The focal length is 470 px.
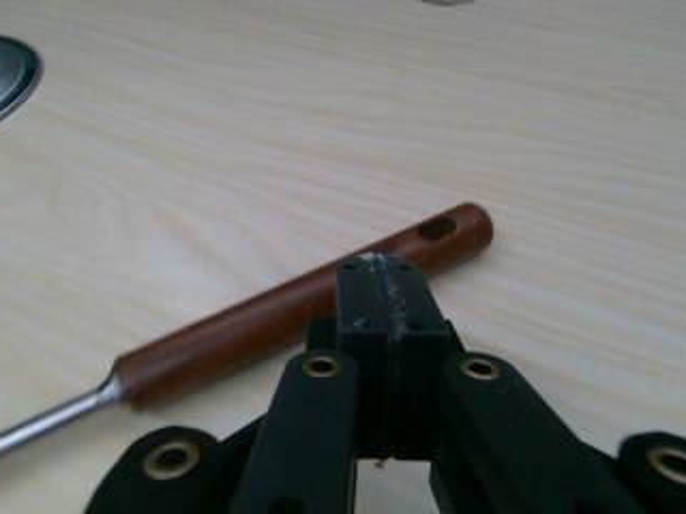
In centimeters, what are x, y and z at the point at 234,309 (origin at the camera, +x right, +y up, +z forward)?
(-3.2, -1.5, 13.6)

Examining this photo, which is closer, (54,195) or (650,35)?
(54,195)

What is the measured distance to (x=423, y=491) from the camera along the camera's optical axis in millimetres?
118

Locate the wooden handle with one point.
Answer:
(303, 300)

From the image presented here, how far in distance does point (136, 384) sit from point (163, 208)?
3.35 inches

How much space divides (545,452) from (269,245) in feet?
0.440

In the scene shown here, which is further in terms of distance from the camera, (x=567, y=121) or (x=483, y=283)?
(x=567, y=121)

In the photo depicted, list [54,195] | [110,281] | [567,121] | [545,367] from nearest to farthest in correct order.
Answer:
[545,367] → [110,281] → [54,195] → [567,121]

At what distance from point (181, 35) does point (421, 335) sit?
288 mm

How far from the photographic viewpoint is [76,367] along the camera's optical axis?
14.1cm

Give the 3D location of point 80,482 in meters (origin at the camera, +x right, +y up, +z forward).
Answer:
(-0.070, -0.060, 0.120)

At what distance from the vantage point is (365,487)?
0.391ft

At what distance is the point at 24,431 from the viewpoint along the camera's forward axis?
0.123 metres

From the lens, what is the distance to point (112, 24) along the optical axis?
301mm

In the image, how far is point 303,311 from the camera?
13.9cm

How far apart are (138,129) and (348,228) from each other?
4.82 inches

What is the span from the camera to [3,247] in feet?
0.571

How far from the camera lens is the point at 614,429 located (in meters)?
0.128
